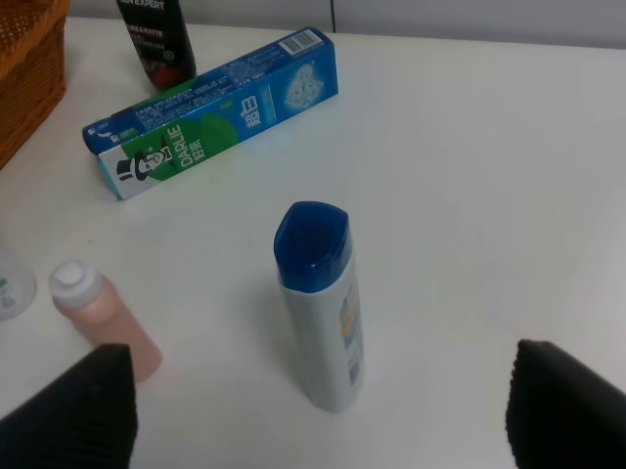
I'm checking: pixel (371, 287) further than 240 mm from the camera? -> yes
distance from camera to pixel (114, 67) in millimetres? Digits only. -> 649
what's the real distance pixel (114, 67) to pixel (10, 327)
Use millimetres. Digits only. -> 329
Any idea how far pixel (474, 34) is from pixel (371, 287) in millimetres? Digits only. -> 342
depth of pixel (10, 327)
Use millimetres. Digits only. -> 433
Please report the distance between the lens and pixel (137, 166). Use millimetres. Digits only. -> 497
